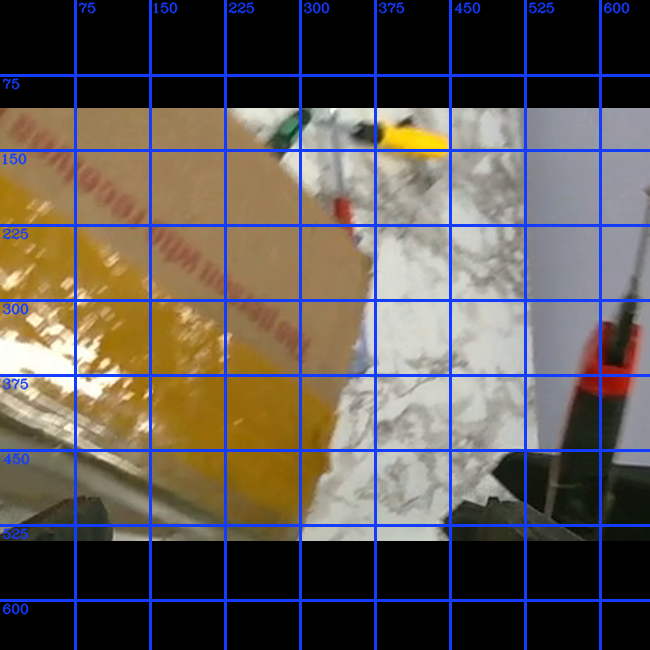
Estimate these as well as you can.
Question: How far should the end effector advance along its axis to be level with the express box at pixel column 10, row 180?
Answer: Estimated 2.7 in.

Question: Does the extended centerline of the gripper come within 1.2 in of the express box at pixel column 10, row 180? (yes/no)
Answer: no

